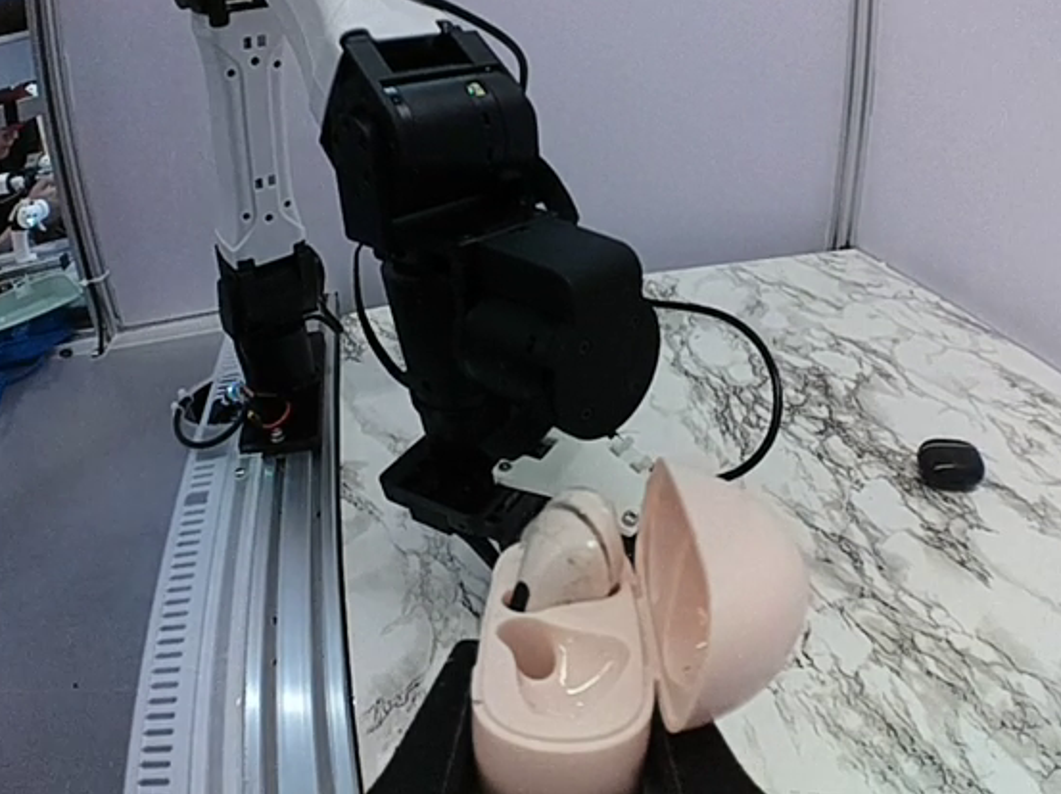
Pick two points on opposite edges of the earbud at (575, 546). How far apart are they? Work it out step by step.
Physical size: about 1.4 cm
Endpoints: (523, 556), (621, 538)
Apparent size = sqrt((621 - 523)^2 + (556 - 538)^2) = 100 px
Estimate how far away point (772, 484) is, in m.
0.449
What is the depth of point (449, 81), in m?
0.249
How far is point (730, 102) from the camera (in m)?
0.813
